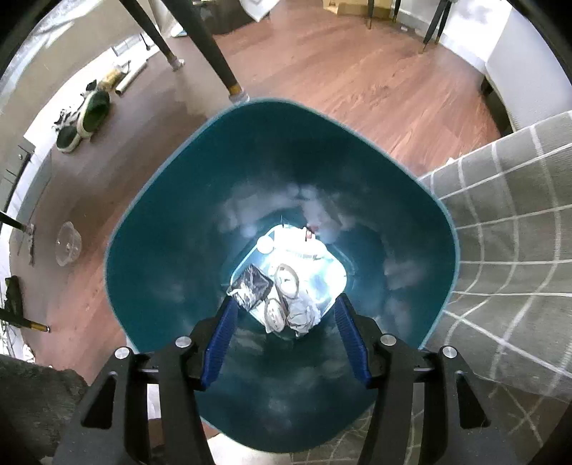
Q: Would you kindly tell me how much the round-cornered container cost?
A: I'm sorry, but the photo doesn't show what the container cost.
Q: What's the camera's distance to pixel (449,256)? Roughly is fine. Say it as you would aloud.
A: Twelve centimetres
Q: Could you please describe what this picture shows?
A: A black two-fingered gripper is held over a teal bin with a few crumpled pieces of litter at the bottom, standing on a wood-look floor beside grey checked fabric.
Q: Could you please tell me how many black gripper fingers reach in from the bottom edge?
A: Two gripper fingers
